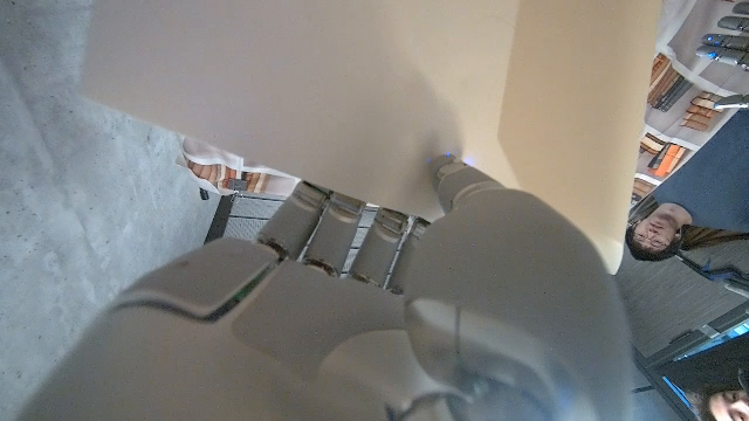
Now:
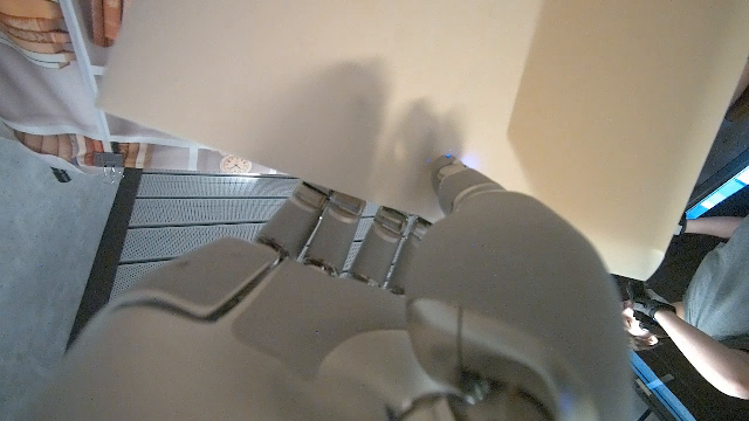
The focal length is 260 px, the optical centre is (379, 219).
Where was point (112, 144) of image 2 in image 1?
[242, 173]
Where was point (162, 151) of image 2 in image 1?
[274, 180]
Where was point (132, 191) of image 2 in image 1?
[228, 210]
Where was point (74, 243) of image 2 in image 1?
[188, 248]
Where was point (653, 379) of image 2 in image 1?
out of view
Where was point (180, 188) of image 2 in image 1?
[263, 211]
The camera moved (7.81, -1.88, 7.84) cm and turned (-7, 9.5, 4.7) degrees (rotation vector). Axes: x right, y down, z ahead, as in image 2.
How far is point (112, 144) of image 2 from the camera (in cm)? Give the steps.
In image 1: (242, 173)
Lens distortion: small
With the camera's turn undone = (242, 173) rotated by (7, -9.5, -4.7) degrees = (170, 147)
Parallax in x = 170 - 112 = 58 px
Pixels from centre = 170 - 379 = -209 px
Depth = (focal length · move right - pixels from centre · move ahead) / parallax = (260 · 7.81 - (-209) · 7.84) / 58 = (2030.6 - (-1638.56)) / 58 = 3669.16 / 58 = 63.3 cm
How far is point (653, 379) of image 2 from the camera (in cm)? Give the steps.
In image 1: out of view, so can't triangulate
Estimated depth ≈ 145.6 cm
